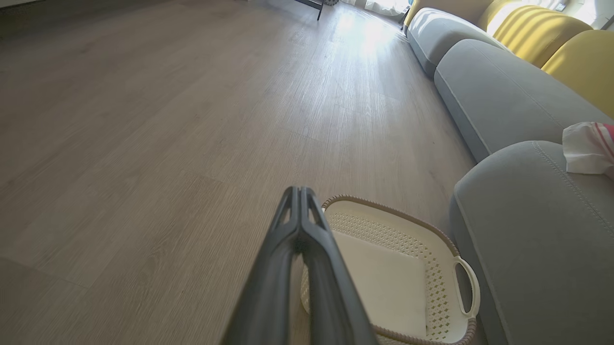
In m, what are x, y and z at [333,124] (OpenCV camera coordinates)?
(0.116, -0.170, 0.965)

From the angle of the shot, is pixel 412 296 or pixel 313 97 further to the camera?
pixel 313 97

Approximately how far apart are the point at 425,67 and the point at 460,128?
2.778ft

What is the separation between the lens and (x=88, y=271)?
0.414m

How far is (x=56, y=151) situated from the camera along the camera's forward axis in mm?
567

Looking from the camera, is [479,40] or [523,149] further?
[479,40]

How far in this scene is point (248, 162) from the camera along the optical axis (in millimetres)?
699

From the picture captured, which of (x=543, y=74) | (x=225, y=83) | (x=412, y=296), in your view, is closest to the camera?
(x=412, y=296)

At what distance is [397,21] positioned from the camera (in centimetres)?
334.1

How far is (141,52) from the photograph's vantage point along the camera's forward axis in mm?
993

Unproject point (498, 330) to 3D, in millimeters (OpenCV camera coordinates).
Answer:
(377, 321, 430)

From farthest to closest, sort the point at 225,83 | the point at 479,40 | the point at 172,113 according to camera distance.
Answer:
the point at 479,40 > the point at 225,83 > the point at 172,113

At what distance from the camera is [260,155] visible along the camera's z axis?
0.733 meters

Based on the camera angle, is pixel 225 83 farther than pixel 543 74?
No

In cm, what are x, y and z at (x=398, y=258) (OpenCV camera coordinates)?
(21.5, 21.2, 53.3)

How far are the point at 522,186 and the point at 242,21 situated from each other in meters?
1.778

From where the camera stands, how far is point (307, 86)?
1154 millimetres

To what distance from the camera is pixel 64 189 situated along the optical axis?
50.8 centimetres

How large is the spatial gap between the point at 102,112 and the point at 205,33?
0.841m

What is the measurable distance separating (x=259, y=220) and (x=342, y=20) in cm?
255.4

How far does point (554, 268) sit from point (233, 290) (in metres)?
0.578

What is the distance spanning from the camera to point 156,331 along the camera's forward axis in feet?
1.248

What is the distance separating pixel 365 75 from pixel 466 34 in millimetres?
808
